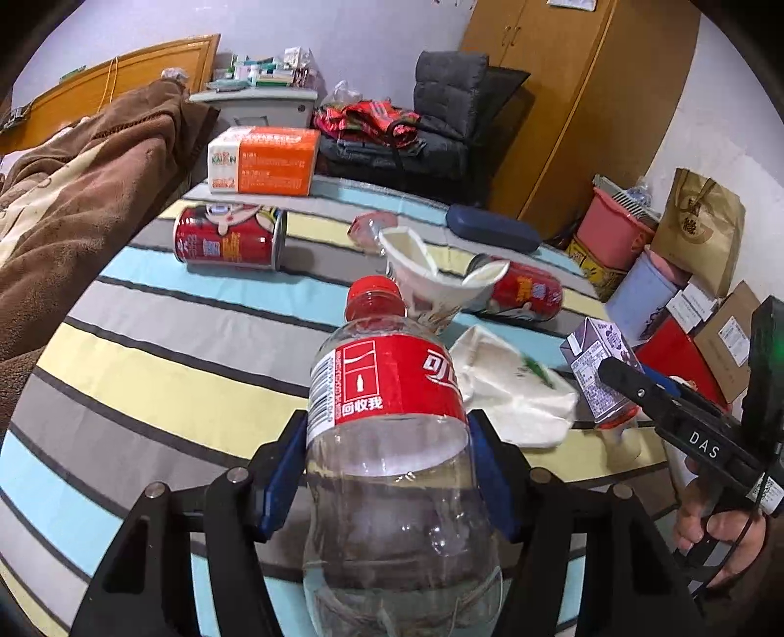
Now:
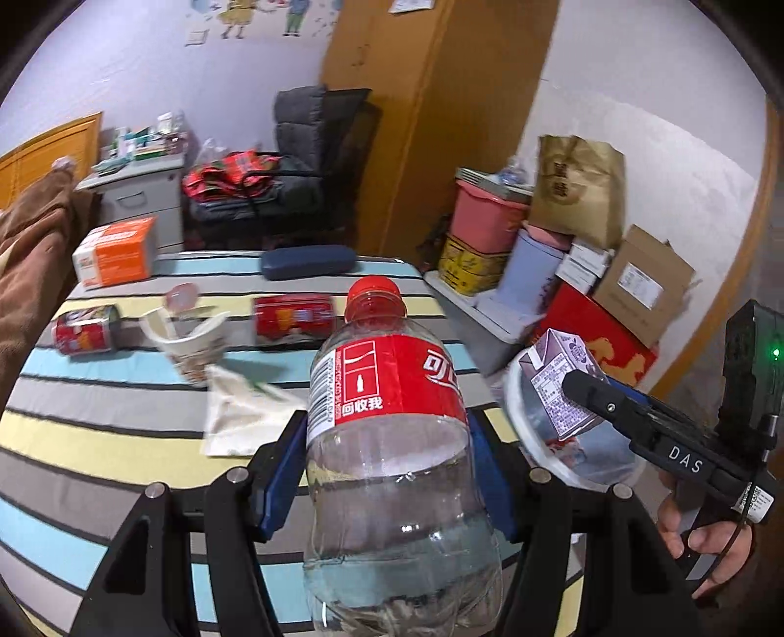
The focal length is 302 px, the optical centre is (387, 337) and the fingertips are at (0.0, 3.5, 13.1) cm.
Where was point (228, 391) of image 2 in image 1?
[473, 361]
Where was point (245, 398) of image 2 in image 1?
[499, 375]
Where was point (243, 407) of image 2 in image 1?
[489, 386]
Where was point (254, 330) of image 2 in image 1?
[490, 292]
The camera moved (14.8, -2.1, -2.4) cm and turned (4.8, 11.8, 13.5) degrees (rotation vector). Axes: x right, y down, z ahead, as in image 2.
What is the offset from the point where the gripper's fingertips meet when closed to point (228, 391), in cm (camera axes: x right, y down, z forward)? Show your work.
Match in image 1: (473, 361)
Lens distortion: too large to triangulate
Estimated depth ≈ 20.9 cm
Right of the camera ≈ -12.4 cm
Down from the camera ≈ 4.2 cm
Offset = (right, down, depth) − fingertips = (-12.4, 4.2, 20.9) − (0.0, 3.5, 13.1) = (-12.4, 0.7, 7.8) cm
Between the fingers? no
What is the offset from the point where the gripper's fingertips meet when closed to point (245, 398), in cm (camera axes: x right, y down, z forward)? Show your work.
Match in image 1: (499, 375)
Lens distortion: too large to triangulate
Estimated depth ≈ 21.4 cm
Right of the camera ≈ -11.1 cm
Down from the camera ≈ 4.8 cm
Offset = (right, down, depth) − fingertips = (-11.1, 4.8, 21.4) − (0.0, 3.5, 13.1) = (-11.1, 1.3, 8.3) cm
Between the fingers? no
